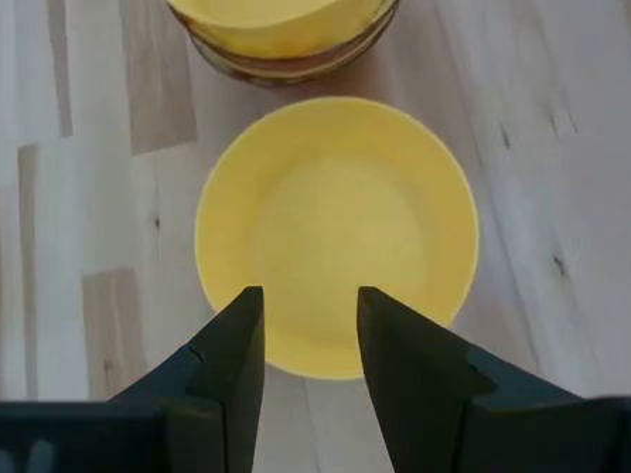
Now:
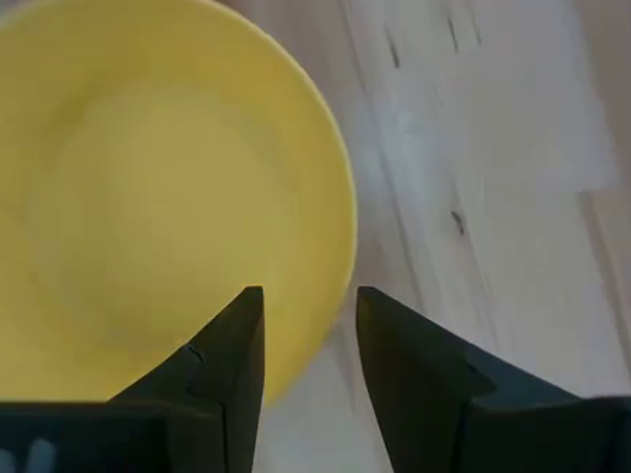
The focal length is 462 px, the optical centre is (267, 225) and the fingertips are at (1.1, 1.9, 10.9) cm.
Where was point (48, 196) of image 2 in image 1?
[264, 224]
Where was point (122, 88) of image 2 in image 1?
[319, 159]
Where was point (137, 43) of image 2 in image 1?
[338, 132]
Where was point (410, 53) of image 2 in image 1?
[520, 139]
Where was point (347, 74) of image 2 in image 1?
[470, 155]
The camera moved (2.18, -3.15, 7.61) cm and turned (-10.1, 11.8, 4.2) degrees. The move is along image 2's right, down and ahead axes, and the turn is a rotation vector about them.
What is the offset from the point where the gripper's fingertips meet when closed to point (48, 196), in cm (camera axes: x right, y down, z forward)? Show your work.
Same point in image 1: (264, 224)
Lens distortion: small
Corrected for the turn = (264, 224) rotated by (10.1, -11.8, -4.2) degrees = (163, 144)
Disparity in x = 163 - 48 = 115 px
Pixels from centre = 163 - 267 = -104 px
Depth = (focal length * move right - pixels from centre * move ahead) / disparity = (462 * 2.18 - (-104) * 7.61) / 115 = (1007.16 - (-791.44)) / 115 = 1798.6 / 115 = 15.6 cm
Right of the camera = (x - centre x) * depth / focal length = (48 - 267) * 15.6 / 462 = -7.4 cm
Down from the camera = (y - centre y) * depth / focal length = (196 - 225) * 15.6 / 462 = -1.0 cm
From the fingertips = (right, down, depth) - fingertips = (-7.4, -1.0, 15.6) - (1.1, 1.9, 10.9) = (-8.5, -2.9, 4.7) cm
Between the fingers? no
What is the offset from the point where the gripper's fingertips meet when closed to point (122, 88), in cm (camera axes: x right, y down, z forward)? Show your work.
Same point in image 1: (319, 159)
Lens distortion: small
Corrected for the turn = (319, 159) rotated by (10.1, -11.8, -4.2) degrees = (215, 72)
Disparity in x = 215 - 122 = 93 px
Pixels from centre = 215 - 267 = -52 px
Depth = (focal length * move right - pixels from centre * move ahead) / disparity = (462 * 2.18 - (-52) * 7.61) / 93 = (1007.16 - (-395.72)) / 93 = 1402.88 / 93 = 15.1 cm
Right of the camera = (x - centre x) * depth / focal length = (122 - 267) * 15.1 / 462 = -4.7 cm
Down from the camera = (y - centre y) * depth / focal length = (88 - 225) * 15.1 / 462 = -4.5 cm
From the fingertips = (right, down, depth) - fingertips = (-4.7, -4.5, 15.1) - (1.1, 1.9, 10.9) = (-5.8, -6.4, 4.2) cm
Between the fingers? no
